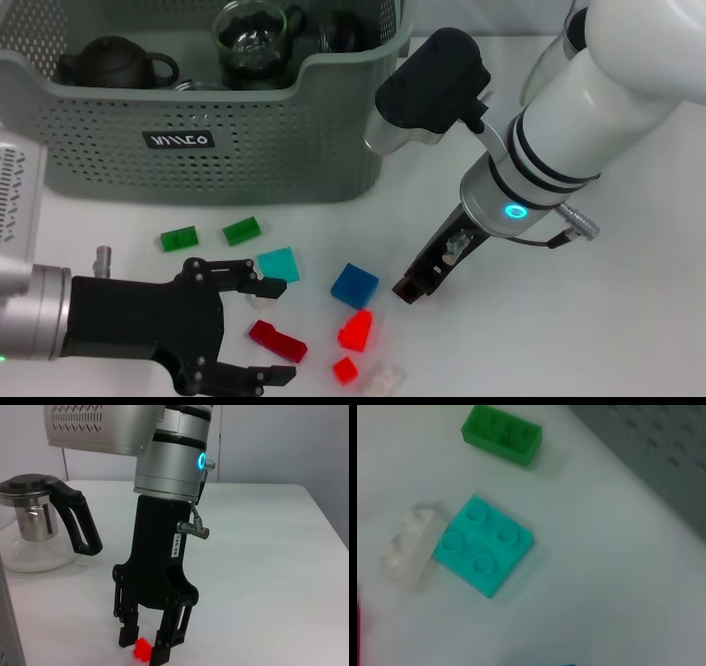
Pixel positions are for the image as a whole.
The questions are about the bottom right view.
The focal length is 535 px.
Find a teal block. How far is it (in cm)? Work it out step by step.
Location: (484, 545)
Opposite edges: (451, 522), (514, 568)
Apparent size = √((514 − 451)² + (568 − 522)²) = 78 px
Physical size ≈ 3.3 cm
Depth = focal length × physical size / apparent size = 535 × 3.3 / 78 = 22.6 cm
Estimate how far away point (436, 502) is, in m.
0.236
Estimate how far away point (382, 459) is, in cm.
24.5
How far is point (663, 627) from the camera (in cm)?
21.2
